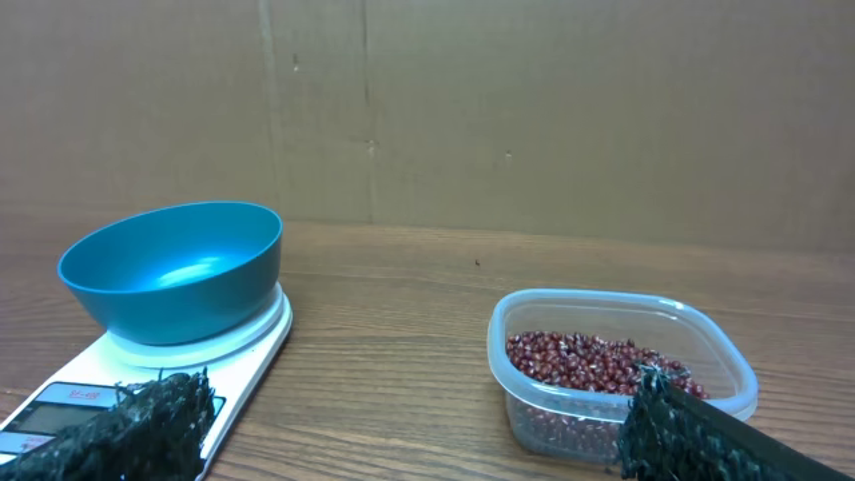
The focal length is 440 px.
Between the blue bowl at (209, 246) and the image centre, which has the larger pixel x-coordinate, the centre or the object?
the centre
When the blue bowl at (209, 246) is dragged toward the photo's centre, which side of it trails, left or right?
left
